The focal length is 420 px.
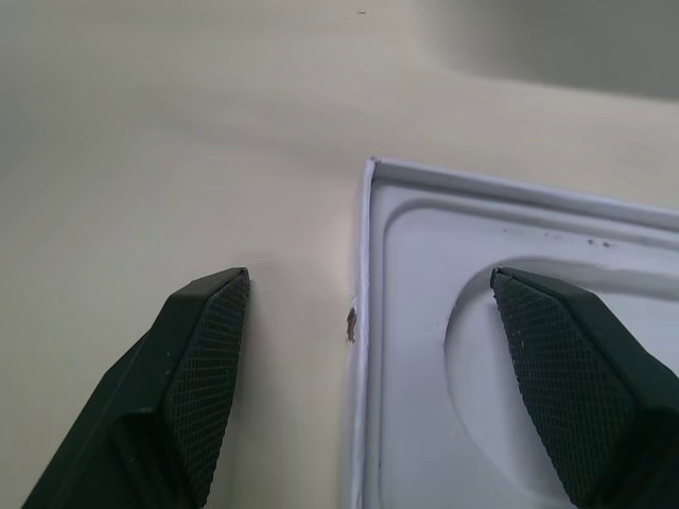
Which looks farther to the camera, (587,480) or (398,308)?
(398,308)

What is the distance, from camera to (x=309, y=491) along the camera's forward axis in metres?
0.090

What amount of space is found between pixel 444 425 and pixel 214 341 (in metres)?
0.050

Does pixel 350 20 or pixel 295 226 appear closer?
pixel 295 226

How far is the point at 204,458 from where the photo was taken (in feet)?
0.228

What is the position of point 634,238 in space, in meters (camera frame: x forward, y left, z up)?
(0.113, -0.082, 0.004)

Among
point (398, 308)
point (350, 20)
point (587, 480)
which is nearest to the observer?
point (587, 480)

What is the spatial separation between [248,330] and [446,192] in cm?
6.3

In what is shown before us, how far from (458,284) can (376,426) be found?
3.9cm

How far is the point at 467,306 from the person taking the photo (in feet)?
0.339

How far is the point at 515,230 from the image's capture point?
11.1 cm

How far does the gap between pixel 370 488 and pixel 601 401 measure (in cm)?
4.3

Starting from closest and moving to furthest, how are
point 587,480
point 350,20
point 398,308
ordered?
point 587,480 < point 398,308 < point 350,20

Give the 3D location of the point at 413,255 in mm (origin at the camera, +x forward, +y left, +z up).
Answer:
(101, -19, 0)

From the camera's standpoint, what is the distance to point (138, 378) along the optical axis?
0.060 m

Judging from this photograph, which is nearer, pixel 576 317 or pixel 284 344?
pixel 576 317

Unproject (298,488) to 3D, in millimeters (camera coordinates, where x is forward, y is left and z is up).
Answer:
(90, 8, -51)

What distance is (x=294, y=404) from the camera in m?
0.098

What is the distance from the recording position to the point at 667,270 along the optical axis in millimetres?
110

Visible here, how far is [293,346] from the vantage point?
10.3 centimetres

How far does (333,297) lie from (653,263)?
3.38 inches

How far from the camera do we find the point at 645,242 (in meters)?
0.113

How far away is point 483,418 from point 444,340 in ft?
0.063
